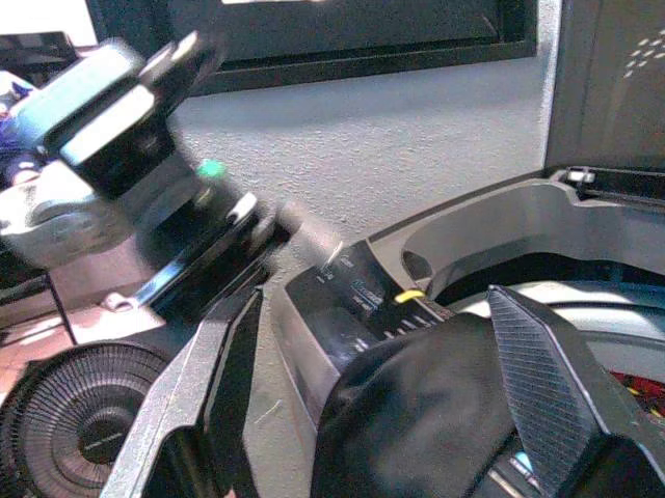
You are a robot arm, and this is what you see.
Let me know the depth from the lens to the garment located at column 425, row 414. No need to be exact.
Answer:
approximately 8 inches
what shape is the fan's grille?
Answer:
round
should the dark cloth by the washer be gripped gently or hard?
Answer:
gently
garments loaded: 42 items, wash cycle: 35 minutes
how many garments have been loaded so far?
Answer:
42 items have been loaded so far.
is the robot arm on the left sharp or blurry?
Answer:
blurry, looks like motion blur
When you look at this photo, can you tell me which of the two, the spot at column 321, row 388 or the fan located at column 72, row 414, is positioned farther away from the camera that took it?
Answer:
the fan located at column 72, row 414
